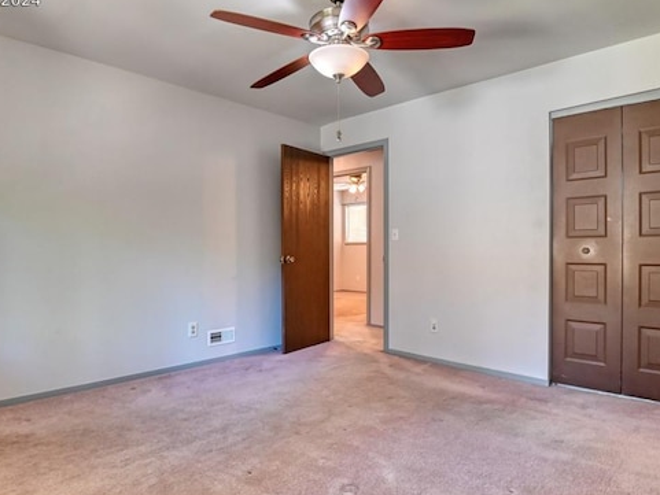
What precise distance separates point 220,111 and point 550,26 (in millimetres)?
2708

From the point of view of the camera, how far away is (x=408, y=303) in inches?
164

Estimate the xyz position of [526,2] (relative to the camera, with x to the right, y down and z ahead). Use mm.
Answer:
(1096, -1378, 2433)

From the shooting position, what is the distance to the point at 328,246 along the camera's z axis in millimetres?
4766

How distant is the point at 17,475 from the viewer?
6.07ft

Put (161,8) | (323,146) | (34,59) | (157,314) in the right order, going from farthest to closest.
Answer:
(323,146), (157,314), (34,59), (161,8)

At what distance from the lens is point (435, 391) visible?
10.3 feet

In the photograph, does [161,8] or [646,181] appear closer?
[161,8]

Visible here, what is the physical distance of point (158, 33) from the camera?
8.80 feet

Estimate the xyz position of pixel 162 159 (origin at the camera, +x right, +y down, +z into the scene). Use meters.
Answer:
(-1.42, -0.74, 3.51)

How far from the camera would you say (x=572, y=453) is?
219cm

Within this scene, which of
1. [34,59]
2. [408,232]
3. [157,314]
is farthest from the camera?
[408,232]

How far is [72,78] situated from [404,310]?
3.41 meters

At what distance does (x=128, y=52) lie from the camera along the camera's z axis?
2.95 meters

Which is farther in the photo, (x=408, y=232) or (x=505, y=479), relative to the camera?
(x=408, y=232)

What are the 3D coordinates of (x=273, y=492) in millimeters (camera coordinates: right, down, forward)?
(-241, 1041, 1769)

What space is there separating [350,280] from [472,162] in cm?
621

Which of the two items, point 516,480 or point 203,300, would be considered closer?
point 516,480

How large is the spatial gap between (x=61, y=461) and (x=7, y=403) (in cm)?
108

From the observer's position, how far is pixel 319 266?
15.1 feet

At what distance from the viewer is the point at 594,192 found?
10.4 ft

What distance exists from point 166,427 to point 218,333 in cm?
151

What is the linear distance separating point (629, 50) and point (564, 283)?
1.67 metres
